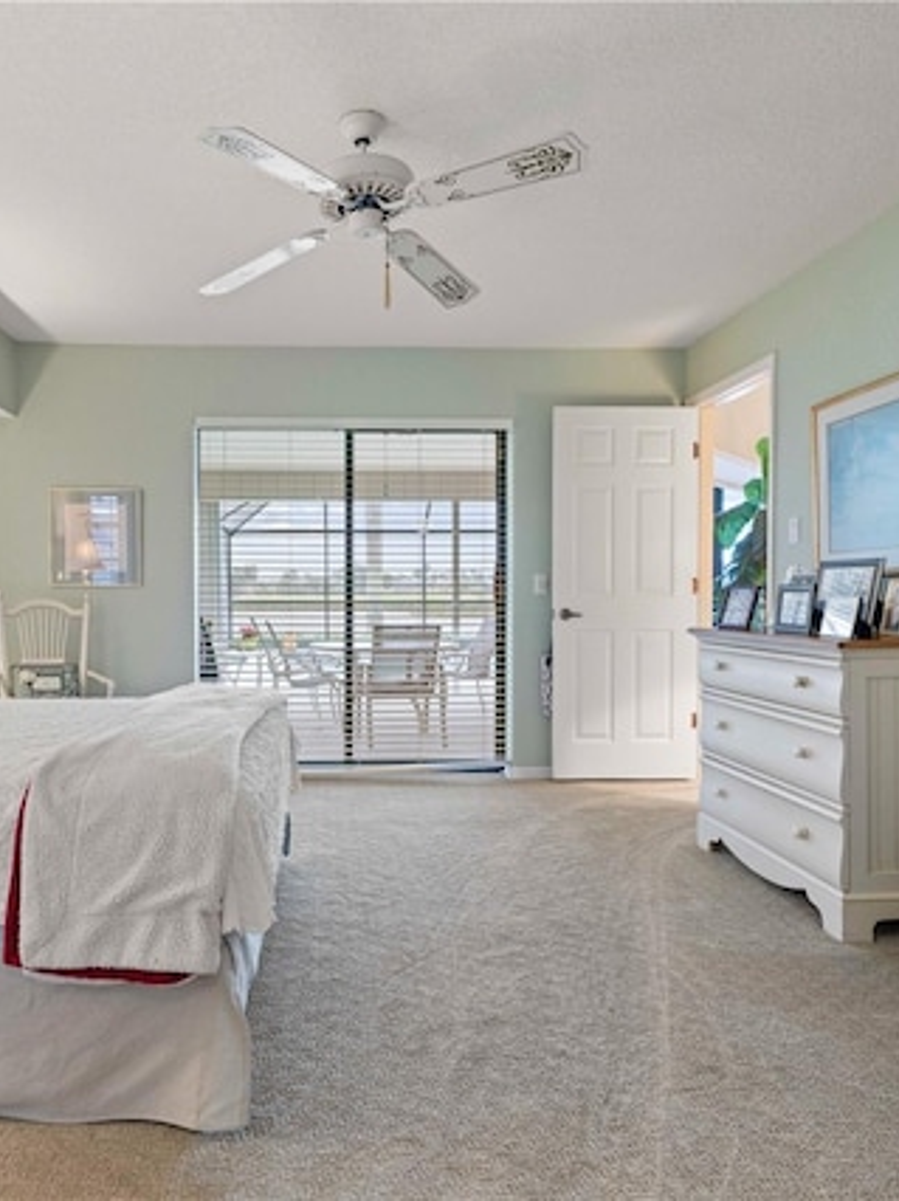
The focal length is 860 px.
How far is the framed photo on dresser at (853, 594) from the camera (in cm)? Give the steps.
Endpoints: (849, 558), (849, 639)
Physical span ≈ 28.4 cm
Span in pixels = 639 − 558 = 81 px
Distance = focal length × physical span ÷ span in pixels = 860 × 28.4 ÷ 81 = 301.5 cm
